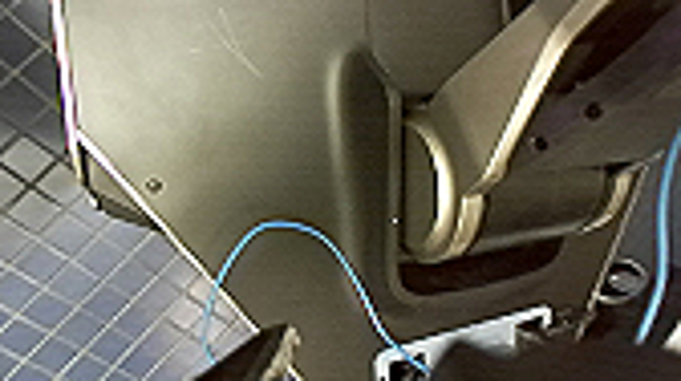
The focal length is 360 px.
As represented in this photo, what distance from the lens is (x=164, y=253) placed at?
576 mm

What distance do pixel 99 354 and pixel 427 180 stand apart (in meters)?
0.594

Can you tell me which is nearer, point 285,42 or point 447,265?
point 285,42

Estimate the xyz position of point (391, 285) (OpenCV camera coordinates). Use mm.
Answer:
(46, 71, 306)

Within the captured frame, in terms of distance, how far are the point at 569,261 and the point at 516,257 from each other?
8.0cm

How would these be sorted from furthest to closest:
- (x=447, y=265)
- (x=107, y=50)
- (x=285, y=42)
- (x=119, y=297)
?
(x=119, y=297)
(x=447, y=265)
(x=285, y=42)
(x=107, y=50)

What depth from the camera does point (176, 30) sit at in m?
0.259

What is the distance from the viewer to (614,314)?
2.750 feet

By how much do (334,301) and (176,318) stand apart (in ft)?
1.323

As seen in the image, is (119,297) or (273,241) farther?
(119,297)

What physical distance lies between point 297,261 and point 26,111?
44.9 cm

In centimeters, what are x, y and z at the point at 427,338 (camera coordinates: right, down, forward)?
(9.0, 13.5, 35.6)

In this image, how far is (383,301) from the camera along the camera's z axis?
33.0 cm

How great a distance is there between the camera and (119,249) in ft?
1.809

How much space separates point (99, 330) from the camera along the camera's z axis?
1.852 feet

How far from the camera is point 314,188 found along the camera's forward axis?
30.4 cm

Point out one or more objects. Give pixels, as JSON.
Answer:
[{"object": "thin blue cable", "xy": [281, 224]}]

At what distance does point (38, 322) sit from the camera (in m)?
0.532
